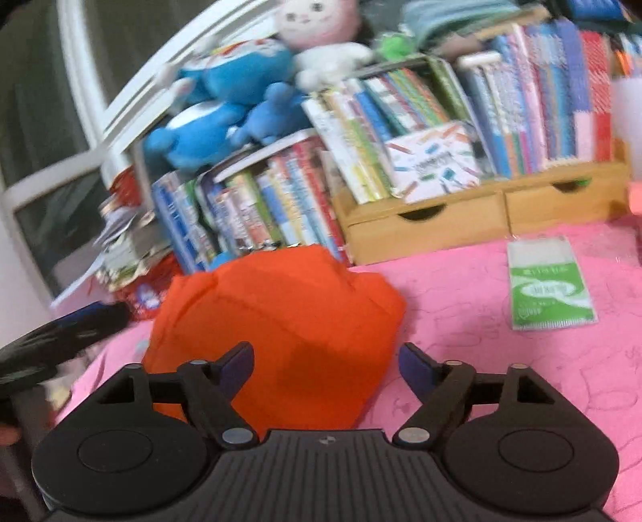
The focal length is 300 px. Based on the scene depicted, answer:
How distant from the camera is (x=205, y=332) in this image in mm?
231

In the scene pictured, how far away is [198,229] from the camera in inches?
21.87

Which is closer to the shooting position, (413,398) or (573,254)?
(413,398)

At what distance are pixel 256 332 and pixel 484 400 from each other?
17.5 centimetres

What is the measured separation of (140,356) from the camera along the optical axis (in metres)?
0.50

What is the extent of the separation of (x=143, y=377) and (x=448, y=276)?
1.204 ft

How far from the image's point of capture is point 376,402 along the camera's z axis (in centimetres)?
25.1

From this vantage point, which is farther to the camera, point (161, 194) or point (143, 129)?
point (143, 129)

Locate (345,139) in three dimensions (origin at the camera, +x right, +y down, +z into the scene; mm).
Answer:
(29, -226, 459)

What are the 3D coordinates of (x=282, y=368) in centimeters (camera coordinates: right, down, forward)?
(-3.2, 6.5, 20.6)

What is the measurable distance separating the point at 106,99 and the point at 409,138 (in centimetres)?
94.7

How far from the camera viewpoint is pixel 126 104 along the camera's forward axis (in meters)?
0.62

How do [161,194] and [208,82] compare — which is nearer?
[208,82]

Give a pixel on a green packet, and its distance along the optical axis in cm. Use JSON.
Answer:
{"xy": [548, 283], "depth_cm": 26.9}

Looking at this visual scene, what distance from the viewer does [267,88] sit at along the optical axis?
419mm

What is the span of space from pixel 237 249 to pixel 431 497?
0.57 meters

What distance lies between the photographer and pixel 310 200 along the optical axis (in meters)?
0.50

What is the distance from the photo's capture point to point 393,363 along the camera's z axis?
0.28 m
